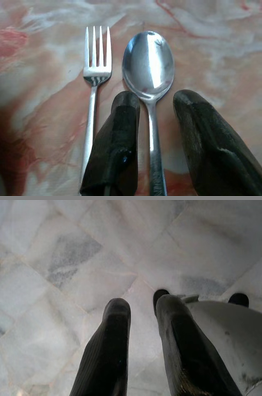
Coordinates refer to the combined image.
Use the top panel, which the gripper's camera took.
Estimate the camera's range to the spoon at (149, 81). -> roughly 120 mm
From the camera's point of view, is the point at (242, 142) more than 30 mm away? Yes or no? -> yes
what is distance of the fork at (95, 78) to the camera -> roughly 132 mm
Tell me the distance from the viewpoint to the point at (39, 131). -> roughly 111 mm
